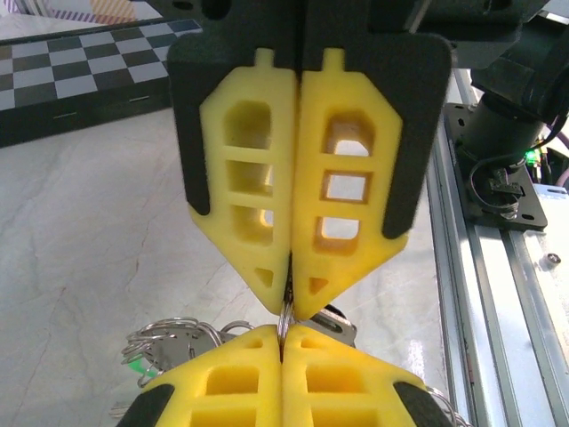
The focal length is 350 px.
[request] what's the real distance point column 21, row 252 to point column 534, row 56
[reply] 431 millimetres.
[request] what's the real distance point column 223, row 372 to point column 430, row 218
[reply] 295 millimetres.
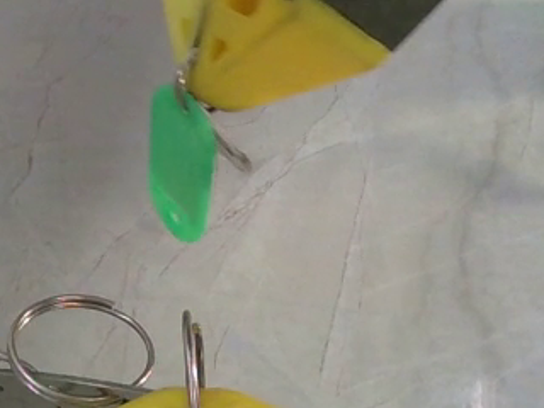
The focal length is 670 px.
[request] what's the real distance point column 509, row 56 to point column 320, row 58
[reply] 268 millimetres.
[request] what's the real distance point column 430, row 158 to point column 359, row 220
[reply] 53 millimetres.
